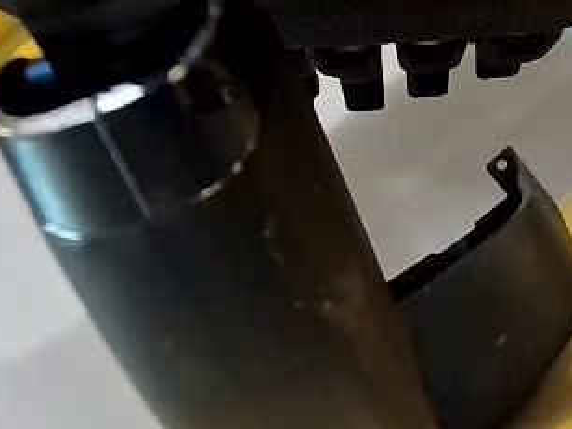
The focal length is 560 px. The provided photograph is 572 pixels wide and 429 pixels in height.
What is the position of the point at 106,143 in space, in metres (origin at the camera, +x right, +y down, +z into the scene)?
(-0.018, -0.007, 0.063)

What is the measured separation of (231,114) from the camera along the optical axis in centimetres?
6.3

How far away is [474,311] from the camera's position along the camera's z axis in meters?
0.122

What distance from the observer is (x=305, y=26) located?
0.226 ft

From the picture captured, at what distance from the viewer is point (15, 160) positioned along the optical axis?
6.6 cm

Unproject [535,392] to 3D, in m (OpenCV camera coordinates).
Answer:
(0.058, 0.042, 0.123)

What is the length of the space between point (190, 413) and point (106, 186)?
0.032m

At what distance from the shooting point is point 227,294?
68 mm

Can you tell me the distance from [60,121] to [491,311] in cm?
9.8

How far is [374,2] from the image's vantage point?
63 millimetres

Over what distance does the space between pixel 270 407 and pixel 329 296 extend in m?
0.017

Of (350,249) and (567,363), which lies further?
(567,363)

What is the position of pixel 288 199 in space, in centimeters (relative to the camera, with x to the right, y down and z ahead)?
(0.1, -0.2, 6.8)

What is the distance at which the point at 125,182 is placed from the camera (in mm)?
64

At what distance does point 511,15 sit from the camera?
6.3 cm

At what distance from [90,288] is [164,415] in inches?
0.83

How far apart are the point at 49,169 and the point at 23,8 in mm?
16

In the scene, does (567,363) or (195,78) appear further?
(567,363)

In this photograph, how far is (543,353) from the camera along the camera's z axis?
128mm

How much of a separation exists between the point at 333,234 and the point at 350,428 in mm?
27

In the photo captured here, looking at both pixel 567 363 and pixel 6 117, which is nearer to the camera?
pixel 6 117
